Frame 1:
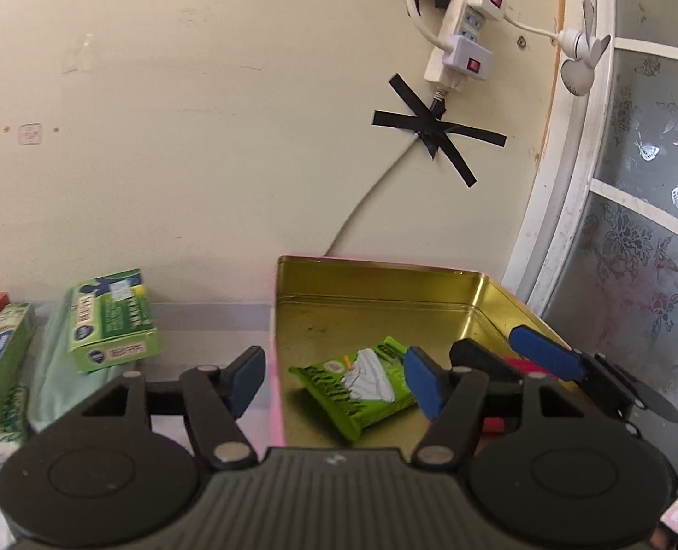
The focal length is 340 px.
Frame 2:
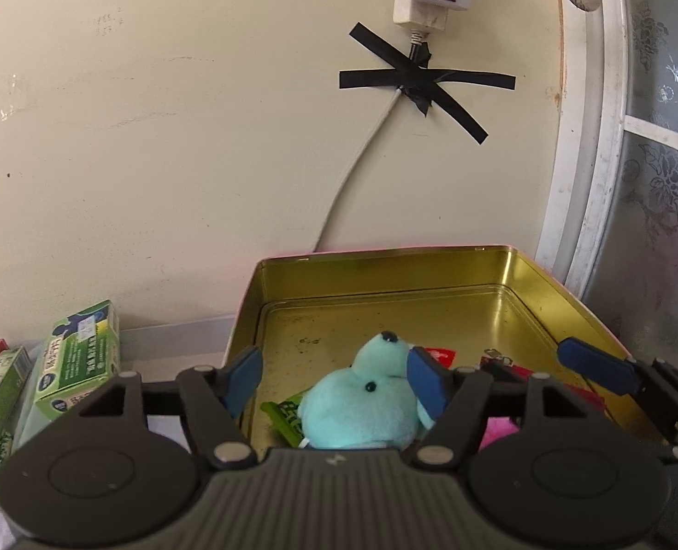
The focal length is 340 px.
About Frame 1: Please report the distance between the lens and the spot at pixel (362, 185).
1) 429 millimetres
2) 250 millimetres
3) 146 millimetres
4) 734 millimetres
1) 429 millimetres

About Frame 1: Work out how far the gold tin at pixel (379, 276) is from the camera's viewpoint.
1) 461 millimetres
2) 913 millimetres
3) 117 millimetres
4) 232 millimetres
1) 461 millimetres

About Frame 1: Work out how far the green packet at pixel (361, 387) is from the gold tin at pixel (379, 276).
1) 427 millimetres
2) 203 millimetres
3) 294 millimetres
2) 203 millimetres

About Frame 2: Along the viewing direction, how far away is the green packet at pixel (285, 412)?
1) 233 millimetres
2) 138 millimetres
1) 233 millimetres

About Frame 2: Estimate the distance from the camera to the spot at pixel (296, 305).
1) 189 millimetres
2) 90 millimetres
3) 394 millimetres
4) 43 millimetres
3) 394 millimetres

